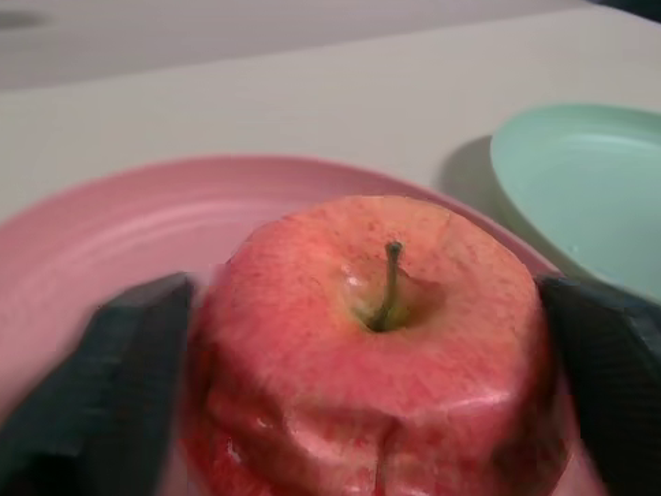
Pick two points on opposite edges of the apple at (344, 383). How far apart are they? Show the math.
Actual span ≈ 6.1 cm
Endpoints: (187, 383), (555, 383)
Apparent span = 555 − 187 = 368 px
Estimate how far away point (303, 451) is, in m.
0.074
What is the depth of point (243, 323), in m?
0.088
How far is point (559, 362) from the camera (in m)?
0.090
